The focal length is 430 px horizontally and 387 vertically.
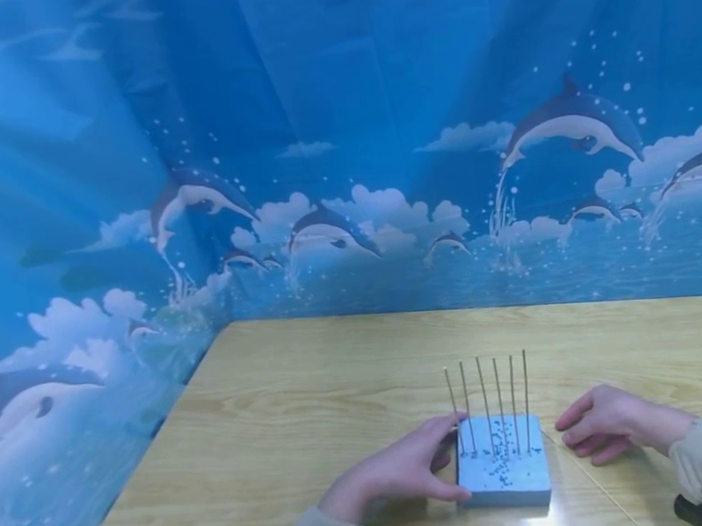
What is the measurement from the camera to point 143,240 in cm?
65.6

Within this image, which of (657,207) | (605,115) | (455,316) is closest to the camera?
(605,115)

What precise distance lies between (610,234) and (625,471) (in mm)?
369

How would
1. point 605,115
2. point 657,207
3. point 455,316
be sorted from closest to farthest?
1. point 605,115
2. point 657,207
3. point 455,316

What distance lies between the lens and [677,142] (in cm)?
51.9

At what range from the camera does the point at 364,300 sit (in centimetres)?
77.6

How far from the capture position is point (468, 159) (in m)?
0.578

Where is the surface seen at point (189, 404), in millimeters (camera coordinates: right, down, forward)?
(-240, 239, 715)

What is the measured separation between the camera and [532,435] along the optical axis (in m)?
0.478

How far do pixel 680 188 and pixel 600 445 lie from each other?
413 mm

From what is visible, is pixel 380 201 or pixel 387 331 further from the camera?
pixel 387 331

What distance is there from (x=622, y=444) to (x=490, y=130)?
0.467 meters

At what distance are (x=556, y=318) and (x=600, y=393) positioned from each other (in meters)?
0.219

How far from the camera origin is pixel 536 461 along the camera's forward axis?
0.458 metres

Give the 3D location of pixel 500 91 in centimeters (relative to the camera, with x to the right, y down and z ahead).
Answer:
(18.6, -24.0, 51.8)

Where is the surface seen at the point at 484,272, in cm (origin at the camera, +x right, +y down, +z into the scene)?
(22.0, 1.7, 68.8)

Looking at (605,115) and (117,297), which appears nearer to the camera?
(605,115)

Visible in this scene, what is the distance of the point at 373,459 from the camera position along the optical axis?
1.547ft

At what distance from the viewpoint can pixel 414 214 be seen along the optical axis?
64.3 centimetres

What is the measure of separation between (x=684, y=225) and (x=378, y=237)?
1.548ft

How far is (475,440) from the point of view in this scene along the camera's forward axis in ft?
1.629

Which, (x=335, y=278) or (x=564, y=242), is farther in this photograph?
(x=335, y=278)

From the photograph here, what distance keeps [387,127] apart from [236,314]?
1.641ft
